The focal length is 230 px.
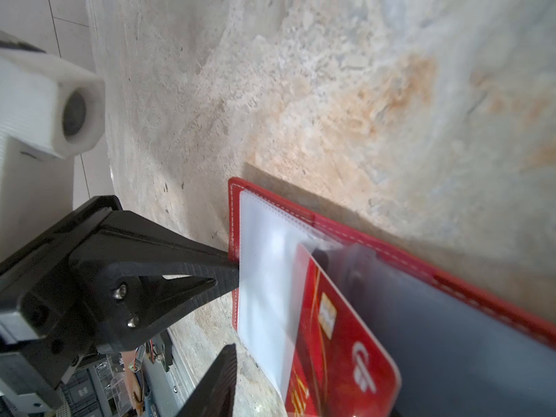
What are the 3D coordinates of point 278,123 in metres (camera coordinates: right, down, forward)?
(0.000, -0.035, 0.108)

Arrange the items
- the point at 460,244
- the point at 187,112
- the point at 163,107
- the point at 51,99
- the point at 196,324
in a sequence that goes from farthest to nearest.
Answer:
the point at 196,324 → the point at 163,107 → the point at 187,112 → the point at 51,99 → the point at 460,244

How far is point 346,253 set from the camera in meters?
0.084

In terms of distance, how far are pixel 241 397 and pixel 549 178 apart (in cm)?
22.3

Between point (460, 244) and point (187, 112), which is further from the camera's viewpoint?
point (187, 112)

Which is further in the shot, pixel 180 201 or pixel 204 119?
pixel 180 201

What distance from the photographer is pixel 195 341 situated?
0.257 m

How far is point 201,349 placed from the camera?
24.6cm

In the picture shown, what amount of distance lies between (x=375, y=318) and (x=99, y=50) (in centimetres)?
52.5

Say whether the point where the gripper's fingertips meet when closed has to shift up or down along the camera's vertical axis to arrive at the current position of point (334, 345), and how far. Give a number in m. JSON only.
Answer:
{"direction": "up", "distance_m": 0.021}

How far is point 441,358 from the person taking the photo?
0.062m

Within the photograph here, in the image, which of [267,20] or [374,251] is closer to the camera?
[374,251]

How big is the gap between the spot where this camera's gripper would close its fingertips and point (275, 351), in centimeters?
4.0

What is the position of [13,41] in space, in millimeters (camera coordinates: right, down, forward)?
(-104, -62, 101)

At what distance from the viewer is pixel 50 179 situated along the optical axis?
0.400 feet

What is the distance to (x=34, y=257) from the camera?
0.357 ft

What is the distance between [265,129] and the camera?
11.5cm

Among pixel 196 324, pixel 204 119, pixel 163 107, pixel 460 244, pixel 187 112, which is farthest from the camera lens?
pixel 196 324

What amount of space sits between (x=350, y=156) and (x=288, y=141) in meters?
0.032

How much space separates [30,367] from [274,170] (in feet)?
0.437

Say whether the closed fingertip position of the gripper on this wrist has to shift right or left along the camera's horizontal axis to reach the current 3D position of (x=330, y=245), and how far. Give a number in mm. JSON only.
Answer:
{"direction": "right", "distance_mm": 18}

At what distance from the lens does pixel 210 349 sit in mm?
224

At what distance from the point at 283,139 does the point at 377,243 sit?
0.059 metres

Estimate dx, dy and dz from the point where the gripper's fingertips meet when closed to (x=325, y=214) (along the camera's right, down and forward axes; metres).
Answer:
(0.017, -0.054, 0.003)

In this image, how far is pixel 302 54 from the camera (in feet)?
0.303

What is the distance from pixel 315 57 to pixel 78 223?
0.501 ft

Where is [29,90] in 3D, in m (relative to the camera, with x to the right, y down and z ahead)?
(-0.089, -0.040, 0.091)
